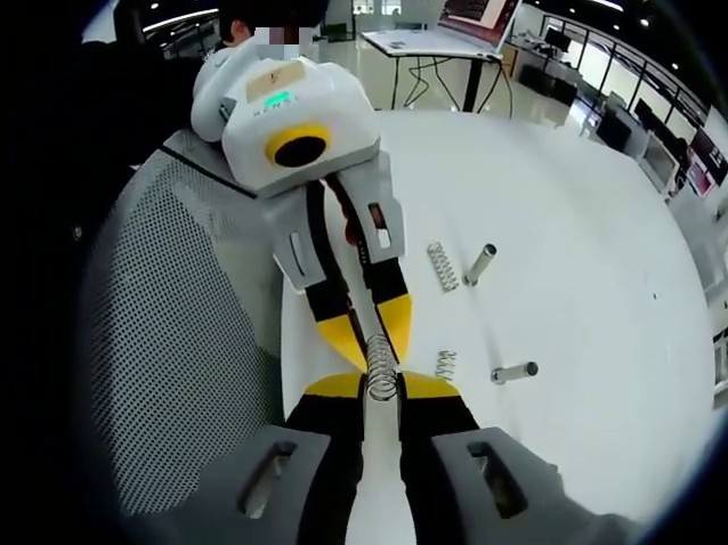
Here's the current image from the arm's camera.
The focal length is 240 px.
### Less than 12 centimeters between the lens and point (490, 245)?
No

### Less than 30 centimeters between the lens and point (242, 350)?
Yes

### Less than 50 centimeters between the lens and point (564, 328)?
Yes

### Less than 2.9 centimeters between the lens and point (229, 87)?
No

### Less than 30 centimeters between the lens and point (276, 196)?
Yes

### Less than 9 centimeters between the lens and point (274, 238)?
No

